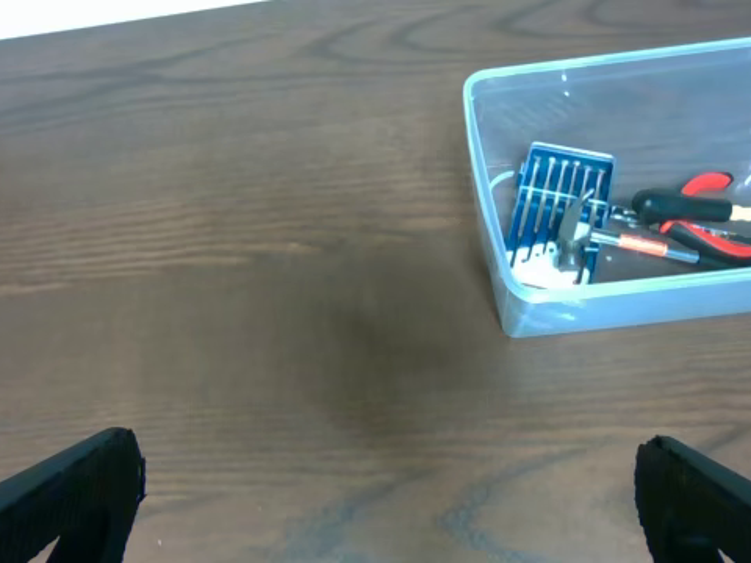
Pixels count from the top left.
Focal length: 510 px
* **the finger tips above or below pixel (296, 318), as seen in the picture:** below
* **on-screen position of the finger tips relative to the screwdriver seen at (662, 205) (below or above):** below
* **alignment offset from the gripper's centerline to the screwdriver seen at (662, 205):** 20.0 centimeters to the right, then 4.1 centimeters down
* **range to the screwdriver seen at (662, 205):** 37.0 centimeters
